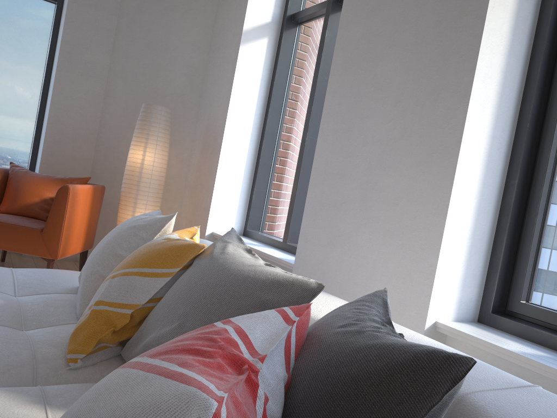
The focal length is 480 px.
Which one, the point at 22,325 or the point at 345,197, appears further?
the point at 345,197

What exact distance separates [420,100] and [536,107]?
19.4 inches

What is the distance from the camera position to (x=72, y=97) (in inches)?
178

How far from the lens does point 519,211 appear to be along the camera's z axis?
84.0 inches

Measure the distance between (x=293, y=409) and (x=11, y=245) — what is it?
3.32 metres

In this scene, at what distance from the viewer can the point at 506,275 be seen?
7.03 ft

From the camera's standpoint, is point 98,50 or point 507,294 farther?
point 98,50

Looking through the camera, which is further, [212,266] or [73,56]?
[73,56]

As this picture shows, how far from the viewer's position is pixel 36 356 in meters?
1.35

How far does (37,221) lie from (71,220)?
12.9 inches

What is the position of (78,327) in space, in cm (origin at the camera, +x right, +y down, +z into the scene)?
(-59, 35, 142)

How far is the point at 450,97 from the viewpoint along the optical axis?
6.70ft

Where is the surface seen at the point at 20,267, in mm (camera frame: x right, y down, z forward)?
(-2166, 492, 4057)

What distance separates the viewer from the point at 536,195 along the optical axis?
210 cm

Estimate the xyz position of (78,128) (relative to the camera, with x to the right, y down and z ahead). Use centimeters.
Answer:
(-190, -76, 458)

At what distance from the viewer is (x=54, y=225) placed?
11.1 ft

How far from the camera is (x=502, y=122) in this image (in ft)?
6.84

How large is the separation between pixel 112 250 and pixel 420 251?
1257 mm

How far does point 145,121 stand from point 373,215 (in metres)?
2.43

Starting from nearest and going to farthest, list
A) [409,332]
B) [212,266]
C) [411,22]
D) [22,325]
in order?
[409,332] < [212,266] < [22,325] < [411,22]

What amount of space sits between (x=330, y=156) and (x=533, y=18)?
1137 mm

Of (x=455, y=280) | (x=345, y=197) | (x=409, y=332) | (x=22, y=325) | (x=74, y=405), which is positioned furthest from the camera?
(x=345, y=197)

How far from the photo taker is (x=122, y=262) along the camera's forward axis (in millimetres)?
1558
